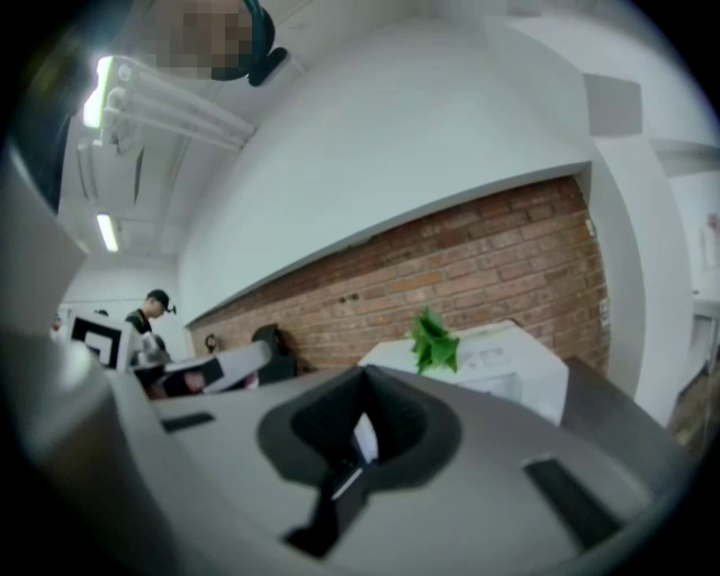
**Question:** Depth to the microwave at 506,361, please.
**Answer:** 9.0in.

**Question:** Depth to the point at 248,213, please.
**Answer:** 39.4in.

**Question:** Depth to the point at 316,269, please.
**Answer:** 34.1in.

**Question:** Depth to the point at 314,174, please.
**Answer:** 28.1in.

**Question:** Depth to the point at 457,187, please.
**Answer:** 17.7in.

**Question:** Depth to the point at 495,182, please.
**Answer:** 15.9in.

